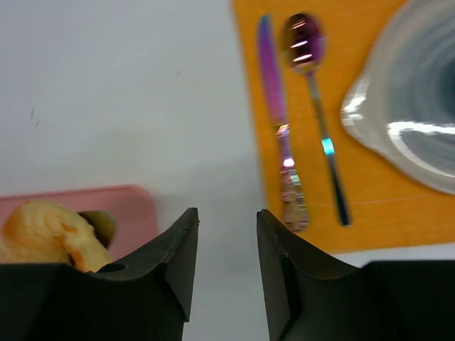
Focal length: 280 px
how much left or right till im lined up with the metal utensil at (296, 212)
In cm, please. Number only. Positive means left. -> -7.0
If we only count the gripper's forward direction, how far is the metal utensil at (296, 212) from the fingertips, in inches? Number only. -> 3.1
